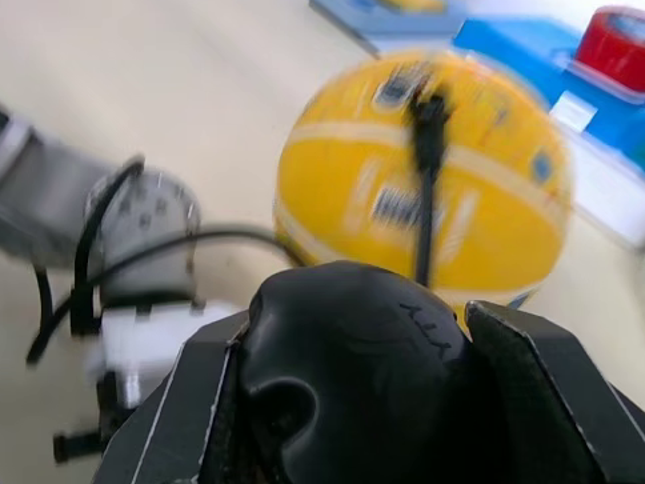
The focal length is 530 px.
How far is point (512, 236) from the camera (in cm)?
23.6
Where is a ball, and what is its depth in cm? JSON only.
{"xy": [348, 191], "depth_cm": 24.0}
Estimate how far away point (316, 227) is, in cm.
25.2
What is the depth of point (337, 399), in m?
0.072
